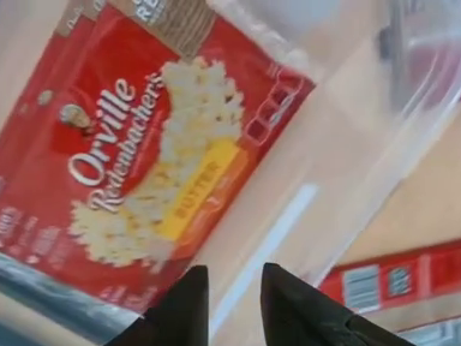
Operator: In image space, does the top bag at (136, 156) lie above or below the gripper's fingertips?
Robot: Above.
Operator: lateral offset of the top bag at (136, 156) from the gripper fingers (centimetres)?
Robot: Left 4 centimetres.
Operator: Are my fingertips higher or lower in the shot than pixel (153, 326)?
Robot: Higher.
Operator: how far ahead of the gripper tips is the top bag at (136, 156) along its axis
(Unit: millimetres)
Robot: About 71 millimetres.
